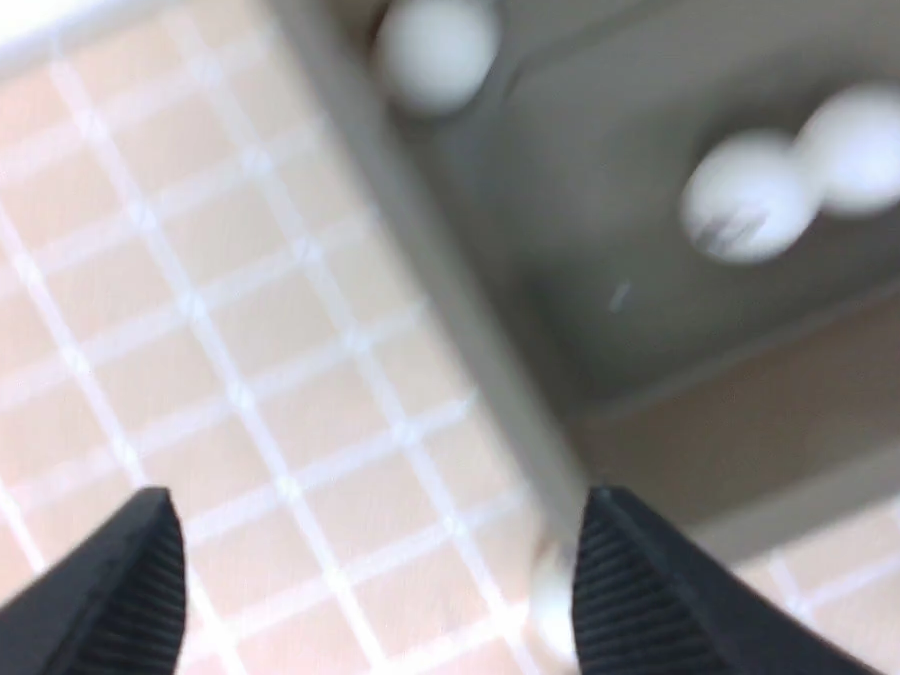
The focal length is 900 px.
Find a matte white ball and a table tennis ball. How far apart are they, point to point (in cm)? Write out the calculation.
Matte white ball: pixel (437, 43), depth ~ 30.3 cm
Table tennis ball: pixel (868, 141), depth ~ 29.5 cm
Offset in the image plane ~ 14.4 cm
Depth offset = 30.3 - 29.5 = 0.8 cm
Total distance = sqrt(offset in the image plane**2 + depth offset**2) = sqrt(14.4**2 + 0.8**2) = 14.4 cm
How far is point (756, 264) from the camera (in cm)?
32.7
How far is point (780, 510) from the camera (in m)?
0.237
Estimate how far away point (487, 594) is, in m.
0.325
